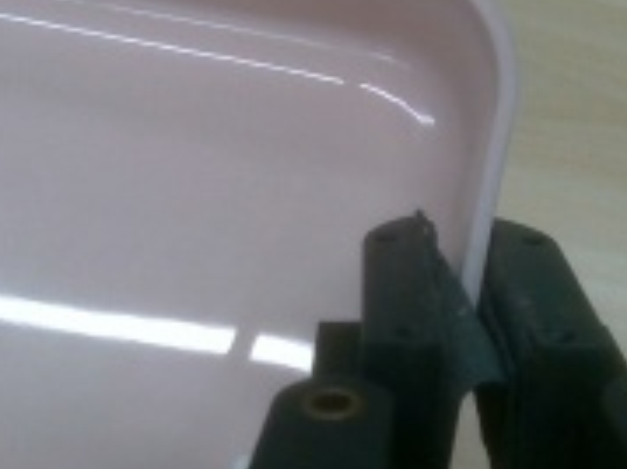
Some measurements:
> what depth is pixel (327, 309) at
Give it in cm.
Approximately 15.9 cm.
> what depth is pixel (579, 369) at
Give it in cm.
Approximately 7.3 cm.
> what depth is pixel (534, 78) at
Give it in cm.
Approximately 22.7 cm.
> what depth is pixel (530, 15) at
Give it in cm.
Approximately 23.3 cm.
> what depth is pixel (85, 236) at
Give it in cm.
Approximately 16.9 cm.
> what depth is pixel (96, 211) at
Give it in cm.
Approximately 16.9 cm.
